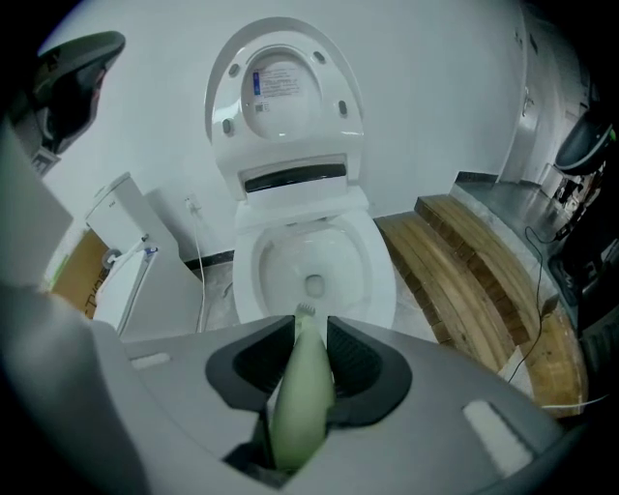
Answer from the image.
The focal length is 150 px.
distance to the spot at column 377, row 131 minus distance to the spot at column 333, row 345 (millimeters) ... 411
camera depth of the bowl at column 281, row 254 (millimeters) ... 500
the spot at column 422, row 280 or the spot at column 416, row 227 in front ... spot at column 422, row 280
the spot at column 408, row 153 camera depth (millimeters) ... 591
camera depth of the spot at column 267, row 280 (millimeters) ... 420
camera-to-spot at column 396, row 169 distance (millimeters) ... 652
